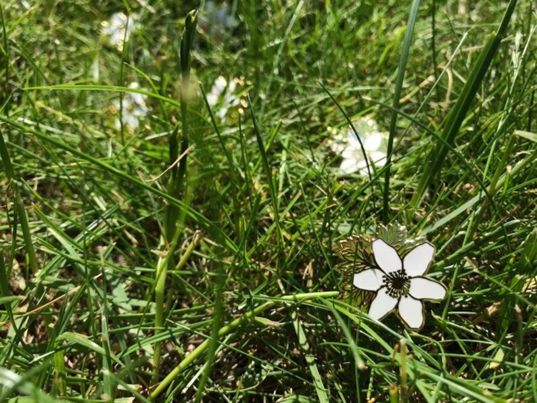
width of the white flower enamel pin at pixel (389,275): 3 cm
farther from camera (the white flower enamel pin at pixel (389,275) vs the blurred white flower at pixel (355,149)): The blurred white flower
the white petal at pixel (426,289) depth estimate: 23 cm
